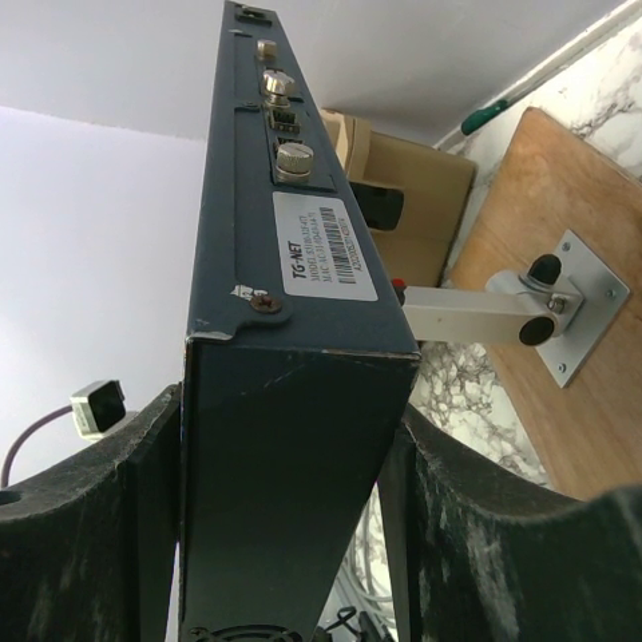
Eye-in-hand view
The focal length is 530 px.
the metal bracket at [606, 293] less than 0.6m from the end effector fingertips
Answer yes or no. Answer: Yes.
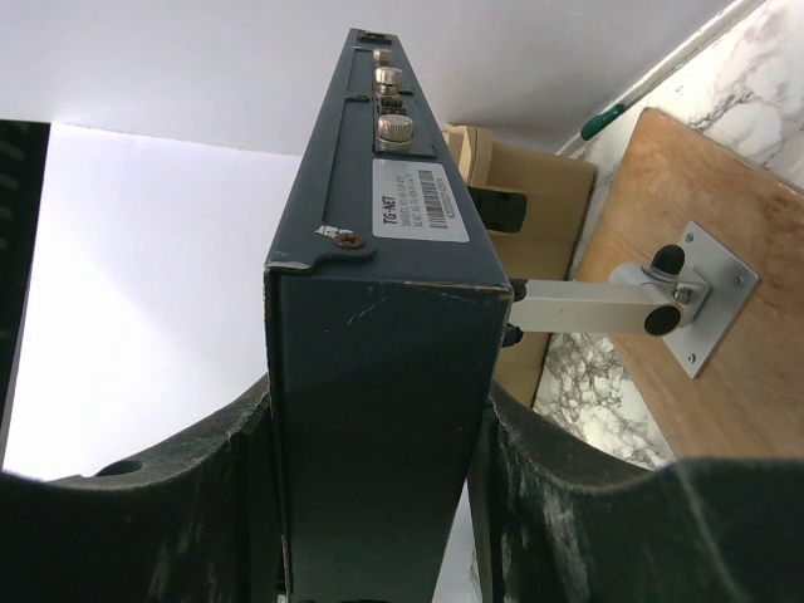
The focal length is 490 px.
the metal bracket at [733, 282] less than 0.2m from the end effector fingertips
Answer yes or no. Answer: No.
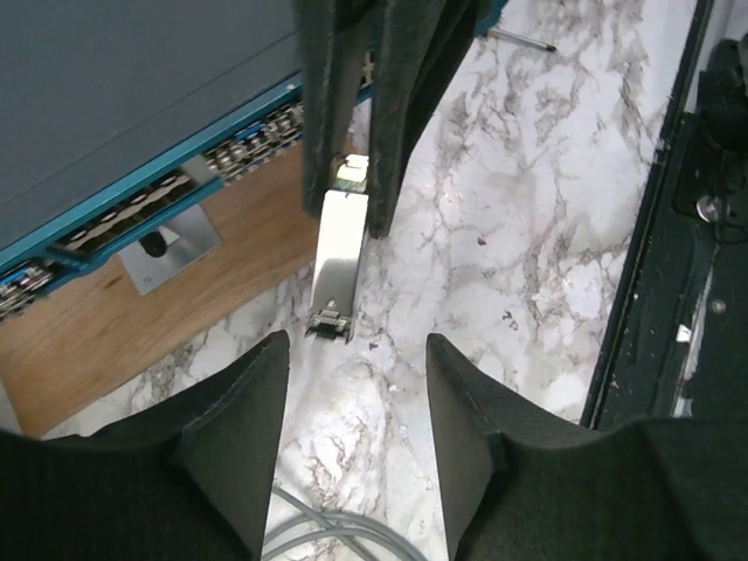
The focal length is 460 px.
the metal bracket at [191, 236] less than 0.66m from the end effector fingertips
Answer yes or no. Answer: Yes.
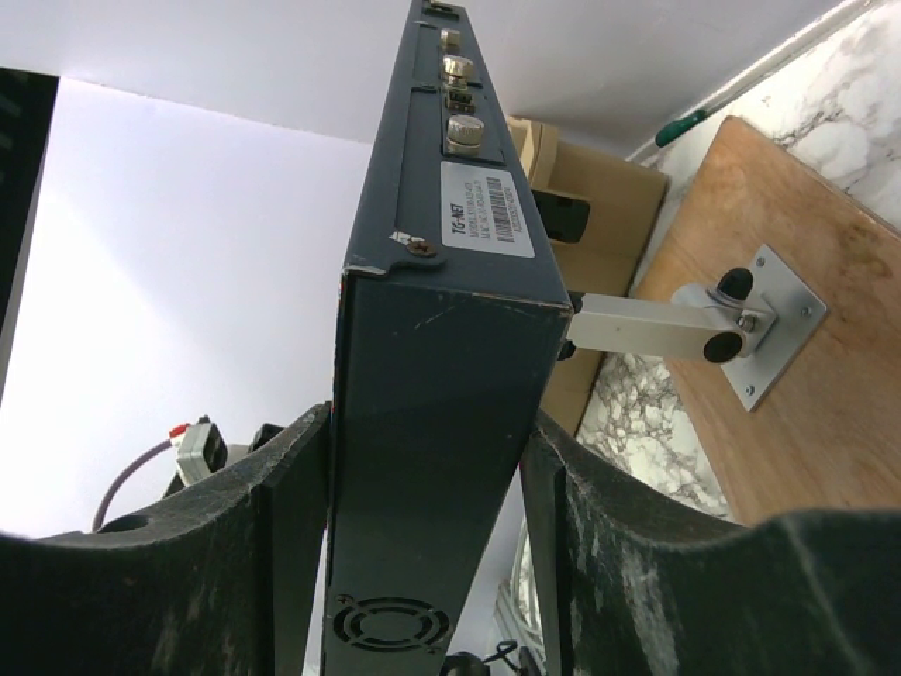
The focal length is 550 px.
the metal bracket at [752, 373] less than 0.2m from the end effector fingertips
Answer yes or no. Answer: No.
